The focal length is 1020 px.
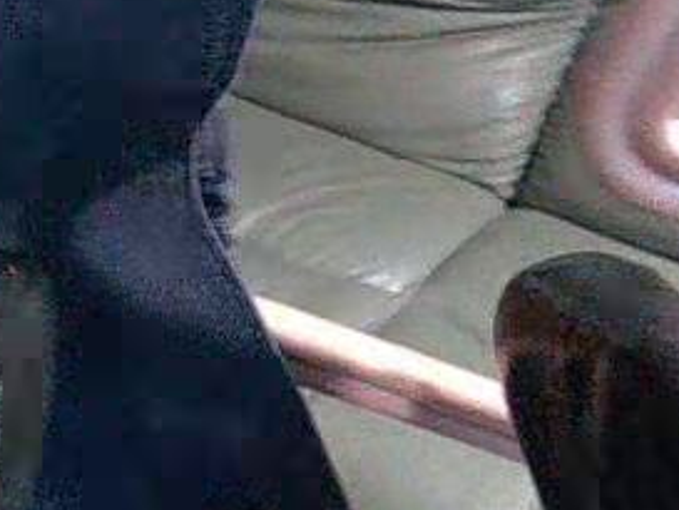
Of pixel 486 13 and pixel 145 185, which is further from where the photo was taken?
pixel 486 13

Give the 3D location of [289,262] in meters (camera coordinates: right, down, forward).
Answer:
(-0.041, 0.006, 0.804)

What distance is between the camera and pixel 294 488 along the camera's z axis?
0.123m

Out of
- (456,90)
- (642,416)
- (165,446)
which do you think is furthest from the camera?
(456,90)

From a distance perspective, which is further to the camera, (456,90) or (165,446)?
(456,90)

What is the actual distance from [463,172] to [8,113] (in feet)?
2.960

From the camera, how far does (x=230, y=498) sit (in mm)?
122

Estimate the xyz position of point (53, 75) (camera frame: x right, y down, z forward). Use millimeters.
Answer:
(-27, -17, 93)

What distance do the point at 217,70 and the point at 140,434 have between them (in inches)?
1.77

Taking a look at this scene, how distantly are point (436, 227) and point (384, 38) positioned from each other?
0.204 m

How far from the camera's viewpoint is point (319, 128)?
38.61 inches

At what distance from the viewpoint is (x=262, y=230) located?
2.708 ft

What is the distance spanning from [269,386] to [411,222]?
77.4 centimetres

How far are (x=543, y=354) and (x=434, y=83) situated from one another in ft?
2.931

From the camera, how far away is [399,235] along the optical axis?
0.869 metres

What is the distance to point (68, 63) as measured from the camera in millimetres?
93

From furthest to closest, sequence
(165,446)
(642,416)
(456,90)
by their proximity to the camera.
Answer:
(456,90) → (165,446) → (642,416)

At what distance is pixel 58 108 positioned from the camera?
0.311ft

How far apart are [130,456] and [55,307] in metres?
0.023

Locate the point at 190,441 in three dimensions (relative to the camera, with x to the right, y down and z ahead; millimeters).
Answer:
(-18, 22, 118)

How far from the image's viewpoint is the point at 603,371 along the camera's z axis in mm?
87

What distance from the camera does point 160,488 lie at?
0.120 m

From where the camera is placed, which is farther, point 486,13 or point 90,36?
point 486,13
